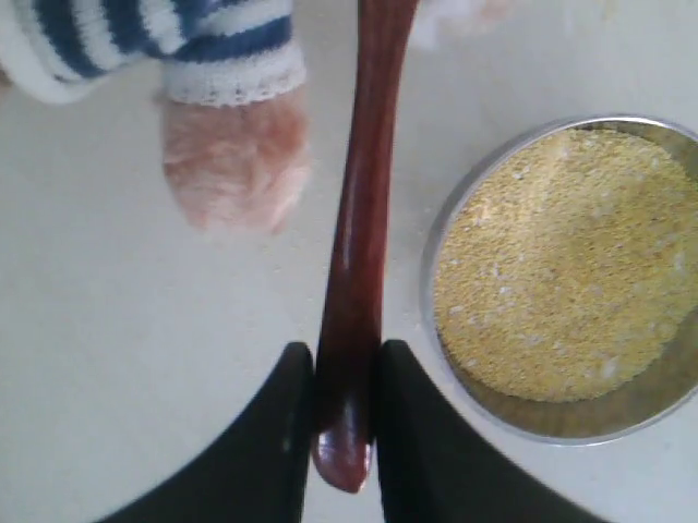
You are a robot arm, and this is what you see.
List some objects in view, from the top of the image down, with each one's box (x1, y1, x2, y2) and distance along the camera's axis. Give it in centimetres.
- striped plush toy: [0, 0, 515, 231], 16.1 cm
- metal bowl: [420, 114, 698, 445], 23.9 cm
- yellow grain: [434, 130, 698, 402], 25.0 cm

